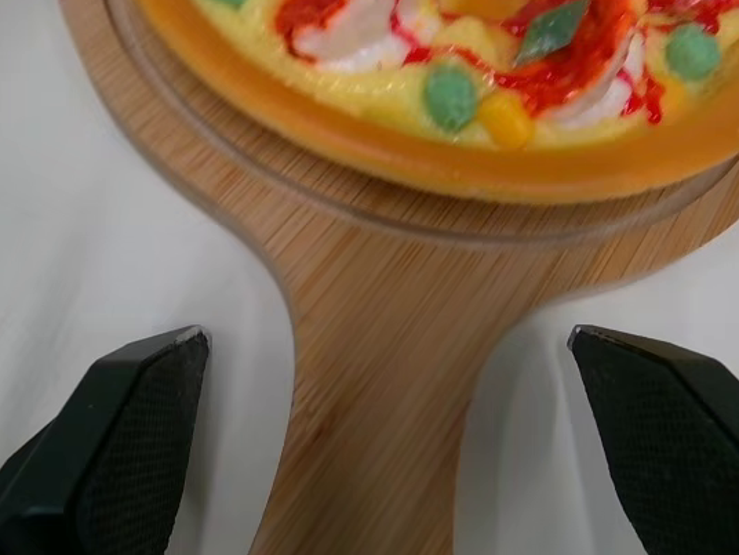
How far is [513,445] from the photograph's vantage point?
103mm

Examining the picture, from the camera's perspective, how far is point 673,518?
0.074 meters

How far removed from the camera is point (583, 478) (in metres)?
0.104

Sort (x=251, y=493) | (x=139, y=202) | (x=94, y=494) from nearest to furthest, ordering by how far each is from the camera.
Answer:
(x=94, y=494) → (x=251, y=493) → (x=139, y=202)

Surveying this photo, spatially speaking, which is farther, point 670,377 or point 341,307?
point 341,307

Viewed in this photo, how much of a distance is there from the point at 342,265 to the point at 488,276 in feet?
0.100

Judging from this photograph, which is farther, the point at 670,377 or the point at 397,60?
the point at 397,60

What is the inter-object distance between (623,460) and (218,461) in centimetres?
6.9

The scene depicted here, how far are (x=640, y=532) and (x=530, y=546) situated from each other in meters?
0.023

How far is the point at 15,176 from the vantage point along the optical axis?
4.57 inches

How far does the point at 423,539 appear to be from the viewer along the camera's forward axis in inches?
3.56

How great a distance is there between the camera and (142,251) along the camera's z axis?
0.375 feet

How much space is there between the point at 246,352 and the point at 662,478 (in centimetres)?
7.4

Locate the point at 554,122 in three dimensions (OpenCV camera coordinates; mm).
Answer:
(36, -30, 107)

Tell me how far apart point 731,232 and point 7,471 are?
0.512 ft

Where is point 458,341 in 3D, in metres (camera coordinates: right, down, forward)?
(0.017, 0.012, 0.105)

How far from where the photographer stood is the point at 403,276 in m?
0.107

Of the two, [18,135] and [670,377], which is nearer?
[670,377]

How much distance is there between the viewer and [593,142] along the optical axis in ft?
0.360

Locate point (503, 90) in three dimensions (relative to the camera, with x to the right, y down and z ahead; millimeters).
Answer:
(26, -36, 105)

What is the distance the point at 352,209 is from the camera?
109 mm

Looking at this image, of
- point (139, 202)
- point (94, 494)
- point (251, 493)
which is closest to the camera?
point (94, 494)

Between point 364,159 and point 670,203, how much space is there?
0.248 feet
